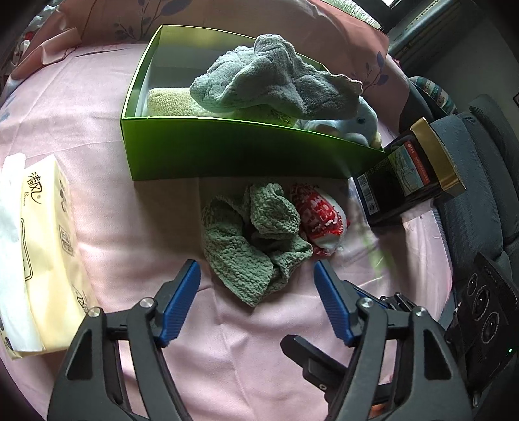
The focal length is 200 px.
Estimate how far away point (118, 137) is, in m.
0.147
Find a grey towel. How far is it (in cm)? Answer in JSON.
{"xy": [267, 73], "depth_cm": 11.3}
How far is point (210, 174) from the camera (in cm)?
16.9
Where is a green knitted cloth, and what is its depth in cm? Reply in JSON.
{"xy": [255, 247], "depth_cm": 14.6}
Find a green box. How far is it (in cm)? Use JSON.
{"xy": [162, 146], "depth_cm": 11.7}
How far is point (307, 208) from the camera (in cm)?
16.8
